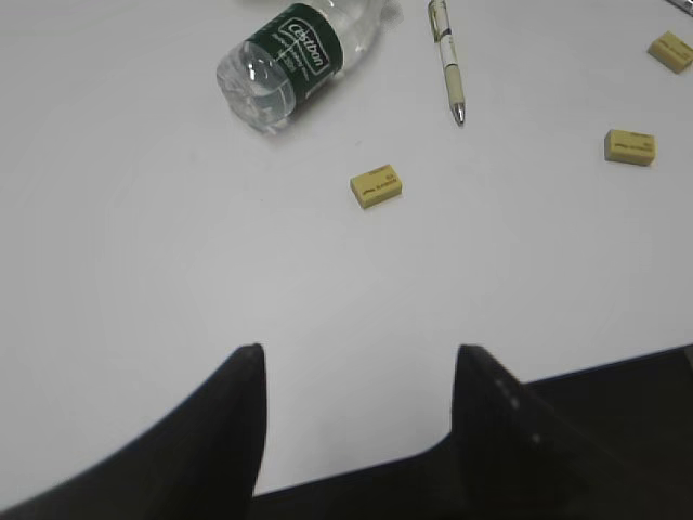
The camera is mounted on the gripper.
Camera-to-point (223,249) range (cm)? Approx. 36.0 centimetres.
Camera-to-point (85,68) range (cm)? Approx. 42.9 centimetres.
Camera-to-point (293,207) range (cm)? Approx. 37.7 centimetres.
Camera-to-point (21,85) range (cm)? Approx. 42.0 centimetres.
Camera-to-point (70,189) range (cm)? Approx. 37.8 centimetres.
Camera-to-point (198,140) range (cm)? Approx. 40.0 centimetres.
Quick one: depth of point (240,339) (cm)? Approx. 33.3 centimetres.
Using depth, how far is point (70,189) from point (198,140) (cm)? Approx. 9.5 centimetres.
